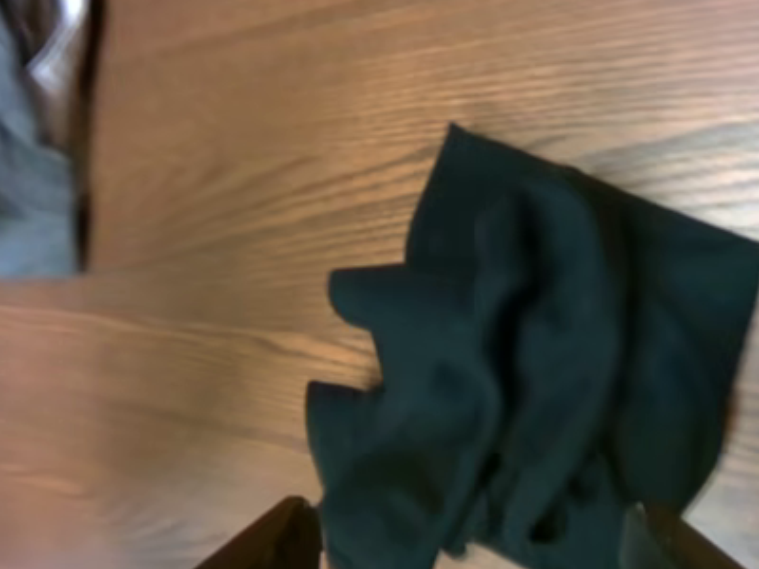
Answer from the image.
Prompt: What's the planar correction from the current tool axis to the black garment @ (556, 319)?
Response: Right by 4.0 cm, then down by 5.4 cm

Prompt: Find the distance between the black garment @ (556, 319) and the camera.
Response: Approximately 28.7 cm

